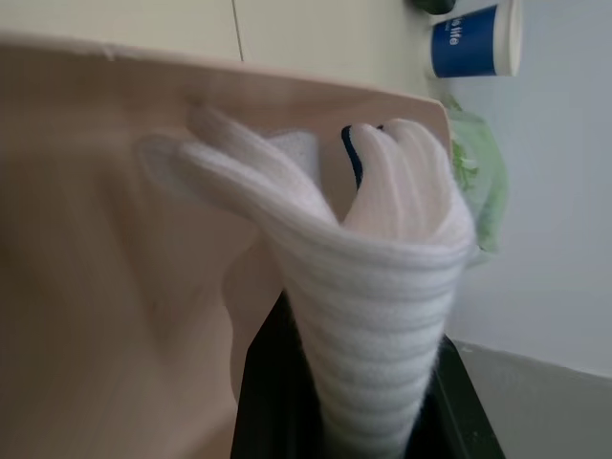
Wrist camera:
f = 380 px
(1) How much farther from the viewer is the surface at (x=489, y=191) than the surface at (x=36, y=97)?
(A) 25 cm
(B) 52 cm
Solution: (A) 25 cm
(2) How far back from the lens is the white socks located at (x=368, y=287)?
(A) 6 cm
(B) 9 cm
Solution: (A) 6 cm
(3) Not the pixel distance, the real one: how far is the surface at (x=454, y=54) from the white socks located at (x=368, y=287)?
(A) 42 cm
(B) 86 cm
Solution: (A) 42 cm
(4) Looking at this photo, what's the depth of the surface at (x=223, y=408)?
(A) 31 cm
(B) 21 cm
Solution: (B) 21 cm
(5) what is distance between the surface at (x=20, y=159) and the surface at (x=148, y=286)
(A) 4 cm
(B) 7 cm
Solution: (B) 7 cm
